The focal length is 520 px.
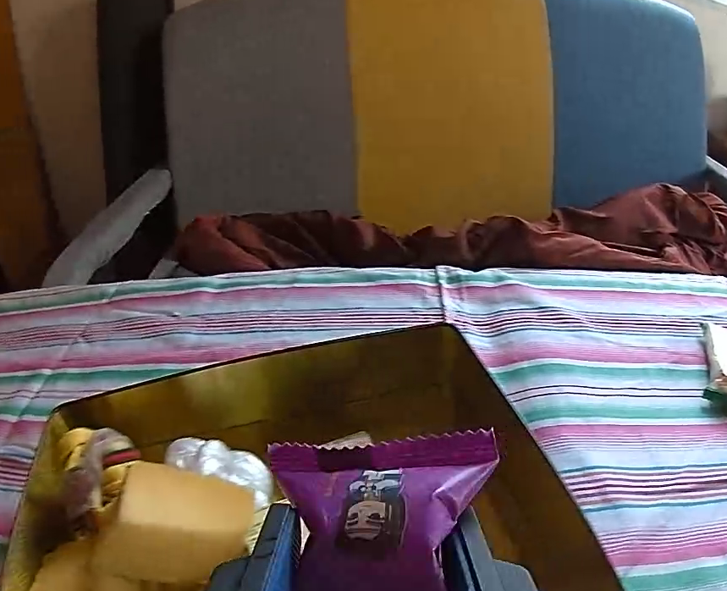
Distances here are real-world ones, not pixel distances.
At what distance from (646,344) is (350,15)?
2.627ft

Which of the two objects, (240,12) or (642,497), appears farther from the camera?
(240,12)

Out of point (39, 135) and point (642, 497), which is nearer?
point (642, 497)

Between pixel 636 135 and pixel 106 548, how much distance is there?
1075mm

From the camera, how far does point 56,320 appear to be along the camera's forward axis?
49.0 cm

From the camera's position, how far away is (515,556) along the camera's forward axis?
0.235 metres

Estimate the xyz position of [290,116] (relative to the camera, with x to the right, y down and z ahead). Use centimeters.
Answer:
(-13.6, -34.4, 94.3)

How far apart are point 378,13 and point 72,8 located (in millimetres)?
810

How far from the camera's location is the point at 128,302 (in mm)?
500

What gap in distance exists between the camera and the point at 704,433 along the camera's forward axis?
300 millimetres

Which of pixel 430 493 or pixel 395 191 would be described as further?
pixel 395 191

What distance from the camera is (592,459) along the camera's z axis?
0.943 feet

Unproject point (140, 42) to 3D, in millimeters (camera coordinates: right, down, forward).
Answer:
(-476, -569, 964)

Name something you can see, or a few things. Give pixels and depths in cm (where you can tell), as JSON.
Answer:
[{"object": "purple snack pack", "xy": [382, 510], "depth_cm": 9.8}, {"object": "gold box", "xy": [508, 467]}]

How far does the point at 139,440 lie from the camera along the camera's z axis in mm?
319

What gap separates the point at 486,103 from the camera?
914mm

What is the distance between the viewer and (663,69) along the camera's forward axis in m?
0.872

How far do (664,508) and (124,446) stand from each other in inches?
12.36
